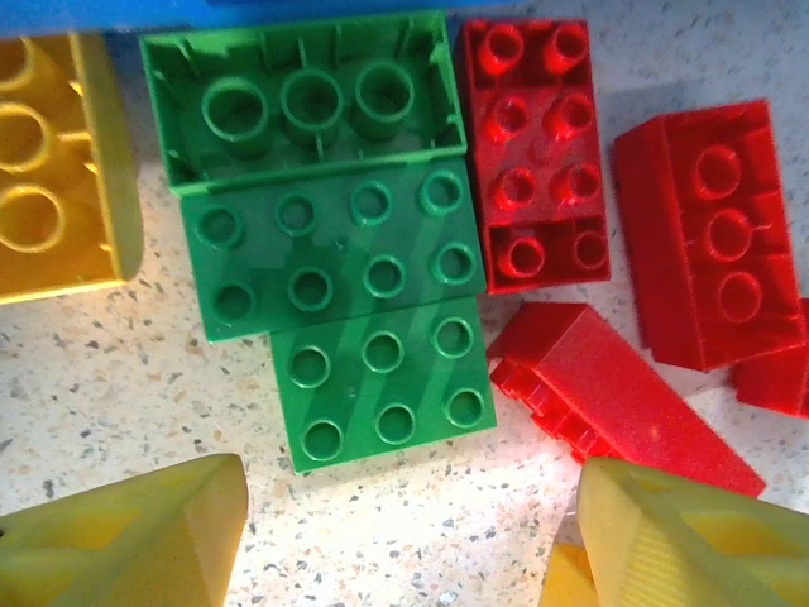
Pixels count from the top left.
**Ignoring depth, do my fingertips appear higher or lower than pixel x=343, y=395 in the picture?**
lower

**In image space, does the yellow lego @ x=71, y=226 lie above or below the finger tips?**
above

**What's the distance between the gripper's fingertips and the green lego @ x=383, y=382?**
0.9 in

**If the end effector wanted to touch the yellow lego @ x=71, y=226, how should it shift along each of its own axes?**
2.7 in to the left, 1.7 in up, 0.9 in forward

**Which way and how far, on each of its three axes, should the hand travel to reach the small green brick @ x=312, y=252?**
0.9 in to the left, 1.3 in up, 1.3 in forward

